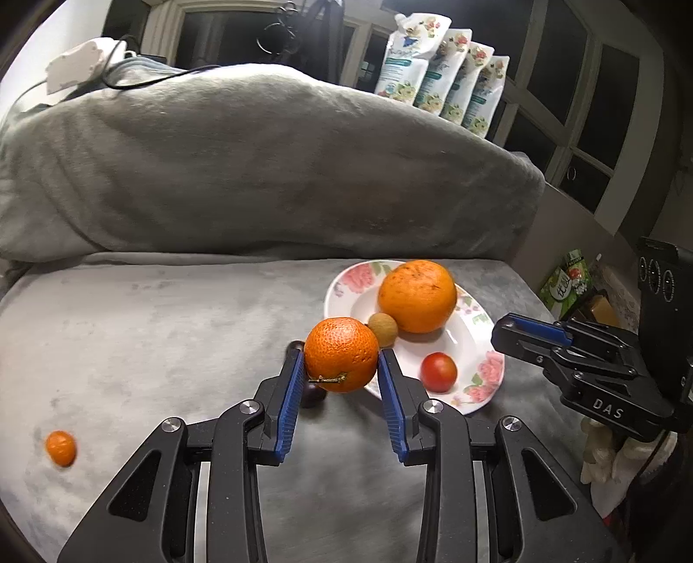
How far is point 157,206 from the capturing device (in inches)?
8.17

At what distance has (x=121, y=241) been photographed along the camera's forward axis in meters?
0.221

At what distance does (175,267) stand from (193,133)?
140mm

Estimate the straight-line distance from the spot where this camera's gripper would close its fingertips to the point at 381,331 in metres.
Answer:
0.094

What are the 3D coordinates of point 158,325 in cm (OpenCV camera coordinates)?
(-15.7, 3.2, 18.9)

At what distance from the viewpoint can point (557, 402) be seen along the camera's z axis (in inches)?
8.18

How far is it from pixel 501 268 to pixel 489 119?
0.315m

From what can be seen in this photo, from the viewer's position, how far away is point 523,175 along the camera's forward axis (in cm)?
32.7

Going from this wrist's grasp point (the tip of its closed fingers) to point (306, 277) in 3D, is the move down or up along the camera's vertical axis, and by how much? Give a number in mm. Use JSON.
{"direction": "up", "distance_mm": 45}

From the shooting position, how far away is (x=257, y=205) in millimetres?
242

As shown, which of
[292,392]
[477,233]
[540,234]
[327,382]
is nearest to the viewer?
[292,392]

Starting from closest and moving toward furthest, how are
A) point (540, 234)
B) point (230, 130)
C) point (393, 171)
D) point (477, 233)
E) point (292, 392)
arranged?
point (292, 392)
point (230, 130)
point (393, 171)
point (477, 233)
point (540, 234)

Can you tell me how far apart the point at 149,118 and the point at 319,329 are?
0.738 ft

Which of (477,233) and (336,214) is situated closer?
(336,214)

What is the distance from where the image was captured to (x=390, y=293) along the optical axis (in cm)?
23.1

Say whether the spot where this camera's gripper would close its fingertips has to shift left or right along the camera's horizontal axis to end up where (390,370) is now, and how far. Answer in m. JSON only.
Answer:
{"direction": "right", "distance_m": 0.020}

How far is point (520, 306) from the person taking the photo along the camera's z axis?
1.126ft

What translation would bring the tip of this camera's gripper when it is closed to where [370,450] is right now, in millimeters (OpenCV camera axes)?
(21, 78, 30)

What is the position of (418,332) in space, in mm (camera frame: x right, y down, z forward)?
(71, 41, 237)

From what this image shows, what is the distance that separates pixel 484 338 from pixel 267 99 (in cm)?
30.5

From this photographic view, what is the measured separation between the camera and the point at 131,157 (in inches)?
6.41

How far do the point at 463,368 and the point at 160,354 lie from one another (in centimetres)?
26.3

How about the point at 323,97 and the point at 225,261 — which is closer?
the point at 323,97

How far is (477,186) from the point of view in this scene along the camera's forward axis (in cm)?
32.0

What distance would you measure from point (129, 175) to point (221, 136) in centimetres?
9.8

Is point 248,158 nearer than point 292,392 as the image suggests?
No

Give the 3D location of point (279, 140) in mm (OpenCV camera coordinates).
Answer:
(-55, -131, 205)
